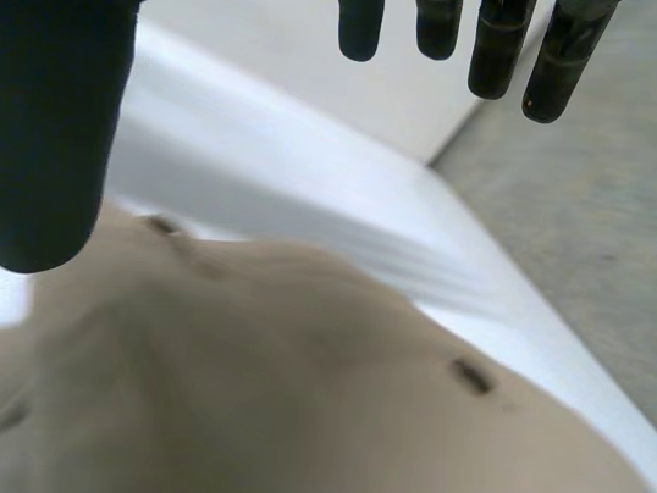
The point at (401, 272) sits 0.534 metres from the camera.
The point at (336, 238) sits 0.509 metres from the camera.
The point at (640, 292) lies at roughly 0.578 metres from the camera.
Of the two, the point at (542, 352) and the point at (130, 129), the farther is the point at (542, 352).
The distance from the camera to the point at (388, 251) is 0.555 metres.
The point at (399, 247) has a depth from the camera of 0.576 metres.
